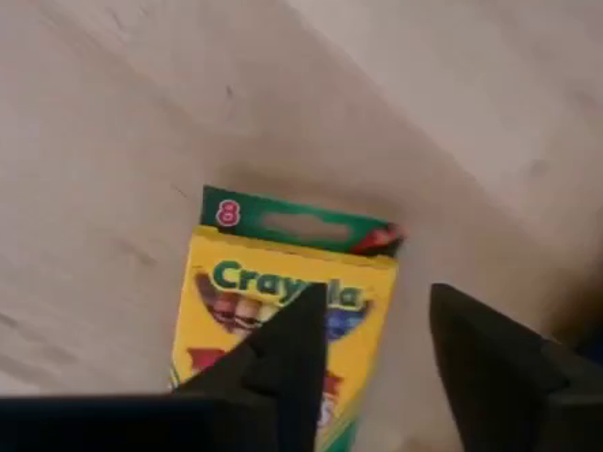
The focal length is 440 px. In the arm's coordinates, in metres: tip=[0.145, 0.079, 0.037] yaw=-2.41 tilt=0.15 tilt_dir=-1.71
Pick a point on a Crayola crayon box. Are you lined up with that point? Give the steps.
Crayola crayon box: at (272, 245)
Going straight down, the gripper lands at: (356, 244)
Gap right in the image ~ -0.029 m
Gap up in the image ~ 0.002 m
Image right, in the arm's axes = (cos(yaw), sin(yaw)) = (cos(-2.41), sin(-2.41)) = (-0.744, -0.668)
Image up, in the arm's axes = (-sin(yaw), cos(yaw)) = (0.668, -0.744)
Move = gap right * image right + gap up * image up = -0.029 * (-0.744, -0.668) + 0.002 * (0.668, -0.744) = (0.023, 0.018) m
New position = tip + move = (0.145, 0.079) + (0.023, 0.018) = (0.168, 0.097) m
Length of the move = sqrt(0.023**2 + 0.018**2) = 0.029 m
Lined up (within 0.02 m)? 0.029 >= 0.02, so no
